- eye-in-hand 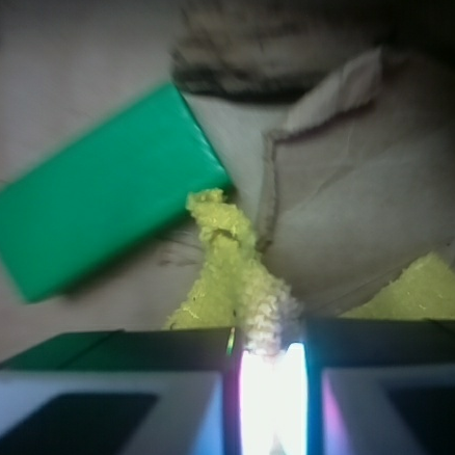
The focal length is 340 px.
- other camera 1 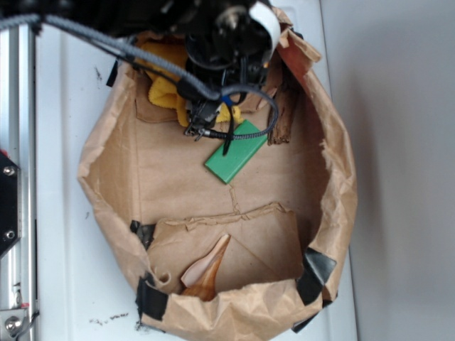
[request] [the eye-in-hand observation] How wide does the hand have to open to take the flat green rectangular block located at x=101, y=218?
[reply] 0.029 meters
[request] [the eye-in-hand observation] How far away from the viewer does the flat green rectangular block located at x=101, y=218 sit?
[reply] 0.082 meters
